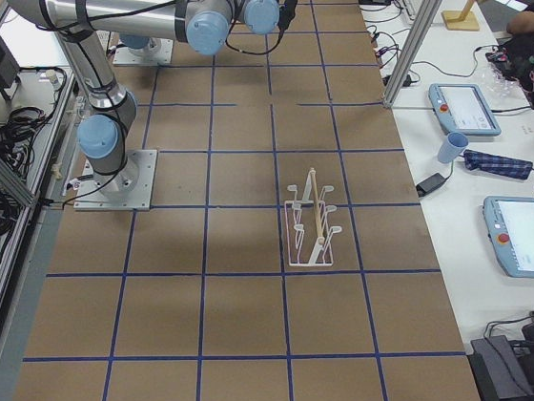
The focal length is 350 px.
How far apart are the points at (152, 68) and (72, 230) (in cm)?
81.6
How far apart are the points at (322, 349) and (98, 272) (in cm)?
68.8
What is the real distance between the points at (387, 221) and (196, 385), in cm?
76.5
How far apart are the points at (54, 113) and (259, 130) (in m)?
1.66
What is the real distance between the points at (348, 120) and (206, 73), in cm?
63.5
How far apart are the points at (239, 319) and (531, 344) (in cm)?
79.1
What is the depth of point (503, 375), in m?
0.92
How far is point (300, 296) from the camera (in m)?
1.02
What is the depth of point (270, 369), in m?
0.93
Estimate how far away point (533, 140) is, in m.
1.41
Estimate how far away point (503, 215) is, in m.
1.20
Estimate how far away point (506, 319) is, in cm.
105.7
